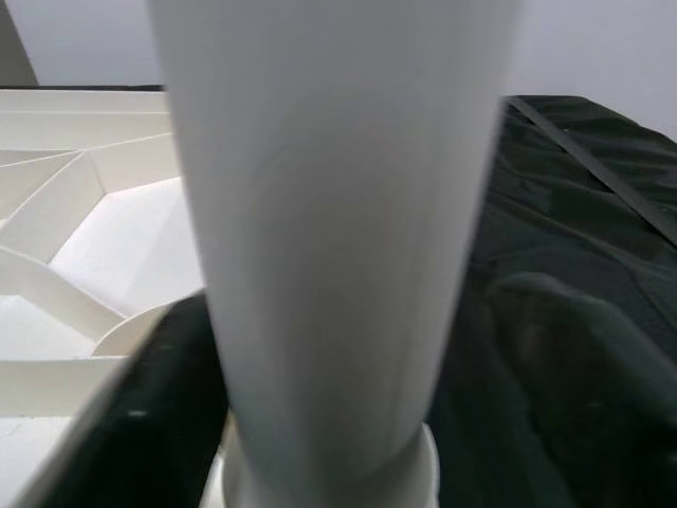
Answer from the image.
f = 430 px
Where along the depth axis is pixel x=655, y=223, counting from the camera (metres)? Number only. 0.290
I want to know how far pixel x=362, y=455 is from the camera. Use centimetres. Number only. 6.1
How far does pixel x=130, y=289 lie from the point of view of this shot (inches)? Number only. 8.5
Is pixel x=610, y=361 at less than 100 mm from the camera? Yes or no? yes
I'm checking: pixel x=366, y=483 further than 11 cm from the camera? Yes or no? no
